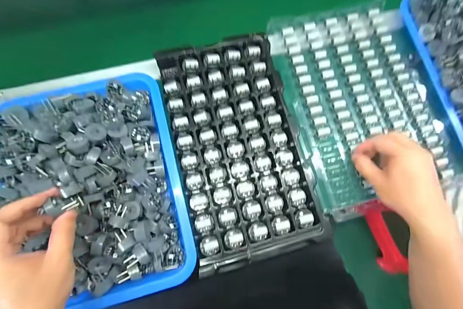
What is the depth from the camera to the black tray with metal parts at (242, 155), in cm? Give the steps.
Edges: (220, 42), (264, 257)
Real span across the view ~ 35.4 cm
Span in the image = sqrt((264 - 220)**2 + (257 - 42)**2) = 219 px
Focal length ~ 240 px
Distance from the camera = focal length * real span / span in the image = 240 * 35.4 / 219 = 38.8 cm
